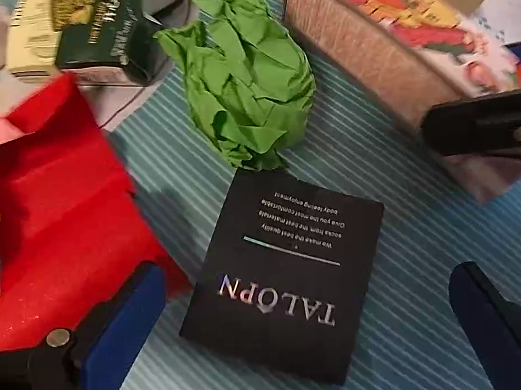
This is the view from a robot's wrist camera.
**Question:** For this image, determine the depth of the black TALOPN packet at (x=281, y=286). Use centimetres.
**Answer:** Roughly 11.6 cm.

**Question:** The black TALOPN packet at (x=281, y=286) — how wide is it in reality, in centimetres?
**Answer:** Roughly 5.9 cm.

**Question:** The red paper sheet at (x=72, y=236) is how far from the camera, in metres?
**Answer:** Roughly 0.108 m.

